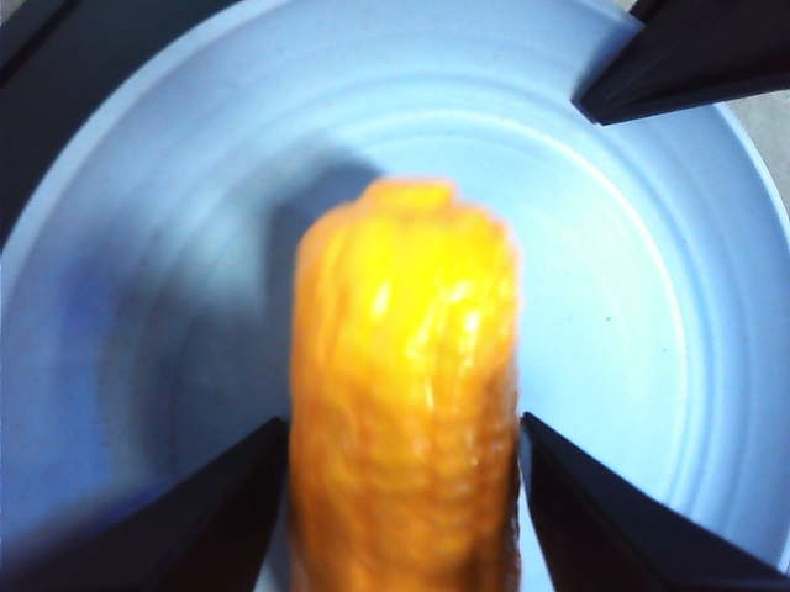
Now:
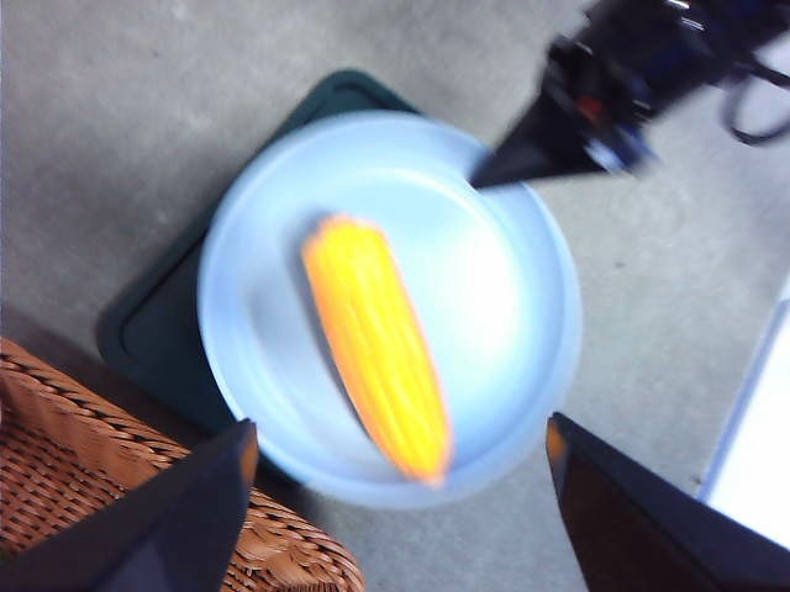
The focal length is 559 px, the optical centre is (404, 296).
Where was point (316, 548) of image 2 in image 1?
out of view
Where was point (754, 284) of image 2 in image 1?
out of view
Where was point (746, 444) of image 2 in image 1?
out of view
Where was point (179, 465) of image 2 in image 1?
on the gripper
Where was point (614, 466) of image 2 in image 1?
on the gripper
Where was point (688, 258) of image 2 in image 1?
out of view
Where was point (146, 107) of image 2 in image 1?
out of view
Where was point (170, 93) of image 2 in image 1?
out of view
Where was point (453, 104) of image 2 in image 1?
out of view
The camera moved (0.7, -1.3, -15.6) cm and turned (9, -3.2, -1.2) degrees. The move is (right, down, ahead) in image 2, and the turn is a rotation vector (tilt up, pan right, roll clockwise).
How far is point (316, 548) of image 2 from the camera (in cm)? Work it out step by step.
Match in image 1: out of view, so can't triangulate
Depth ≈ 28.4 cm
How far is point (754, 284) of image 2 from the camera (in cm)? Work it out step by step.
Match in image 1: out of view, so can't triangulate
Depth ≈ 45.7 cm
